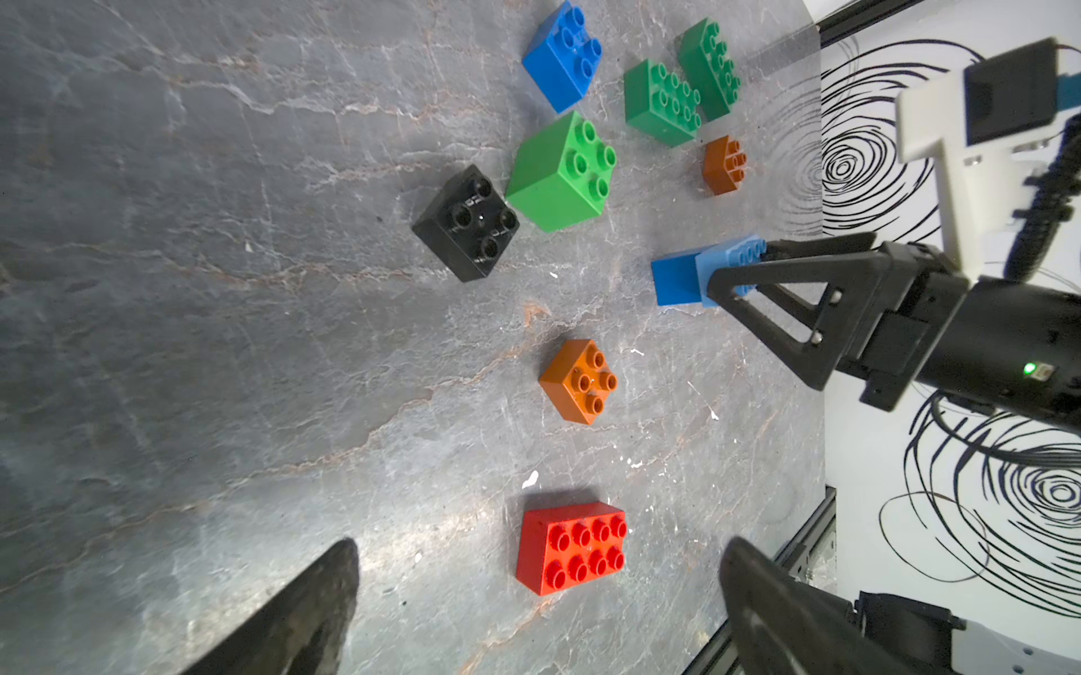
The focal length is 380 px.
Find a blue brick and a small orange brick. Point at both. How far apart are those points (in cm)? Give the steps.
Blue brick: pixel (561, 59), depth ~ 18.9 cm
Small orange brick: pixel (580, 383), depth ~ 19.9 cm
Difference across the image ~ 15.3 cm
Depth difference = 19.9 - 18.9 = 1.0 cm
Total distance = sqrt(difference across the image**2 + depth difference**2) = sqrt(15.3**2 + 1.0**2) = 15.3 cm
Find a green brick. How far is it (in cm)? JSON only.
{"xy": [561, 176], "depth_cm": 16.3}
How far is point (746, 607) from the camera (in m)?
0.08
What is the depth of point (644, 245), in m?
0.27
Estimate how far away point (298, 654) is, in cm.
7.2
